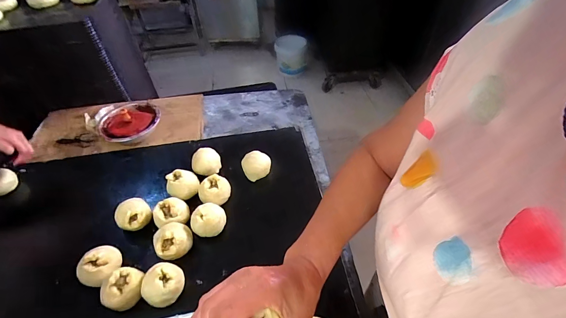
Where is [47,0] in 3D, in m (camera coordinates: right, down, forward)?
(-0.818, -0.551, 1.009)

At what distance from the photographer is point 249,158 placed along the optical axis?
0.757 meters

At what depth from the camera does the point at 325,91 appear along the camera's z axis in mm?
2407

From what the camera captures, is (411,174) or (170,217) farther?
(170,217)

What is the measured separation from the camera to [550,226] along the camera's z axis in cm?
18.7

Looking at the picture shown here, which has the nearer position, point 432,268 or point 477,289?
point 477,289

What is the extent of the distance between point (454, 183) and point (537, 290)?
8.5 centimetres

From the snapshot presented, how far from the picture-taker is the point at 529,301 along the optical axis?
0.596ft

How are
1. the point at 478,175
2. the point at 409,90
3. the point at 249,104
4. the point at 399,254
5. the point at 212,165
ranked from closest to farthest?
the point at 478,175 < the point at 399,254 < the point at 212,165 < the point at 249,104 < the point at 409,90

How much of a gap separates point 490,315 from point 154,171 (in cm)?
79.7

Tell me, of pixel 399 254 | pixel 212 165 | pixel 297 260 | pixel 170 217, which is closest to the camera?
pixel 399 254

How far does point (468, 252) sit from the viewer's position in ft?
0.726

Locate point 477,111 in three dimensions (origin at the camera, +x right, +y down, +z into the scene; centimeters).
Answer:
(14.8, -3.6, 22.0)

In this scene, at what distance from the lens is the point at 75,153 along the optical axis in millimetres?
896

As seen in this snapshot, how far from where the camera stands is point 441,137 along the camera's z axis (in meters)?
0.249

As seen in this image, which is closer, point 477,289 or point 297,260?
point 477,289

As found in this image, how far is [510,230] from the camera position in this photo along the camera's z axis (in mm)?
207

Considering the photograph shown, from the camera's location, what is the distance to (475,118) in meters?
0.222

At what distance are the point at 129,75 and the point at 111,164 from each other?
72.6cm

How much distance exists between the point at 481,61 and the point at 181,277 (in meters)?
0.579

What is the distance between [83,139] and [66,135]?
0.373 feet

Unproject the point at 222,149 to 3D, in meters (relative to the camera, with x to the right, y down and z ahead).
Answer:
(-0.178, -0.027, 0.852)

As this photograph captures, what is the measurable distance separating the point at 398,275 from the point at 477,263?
0.070 metres
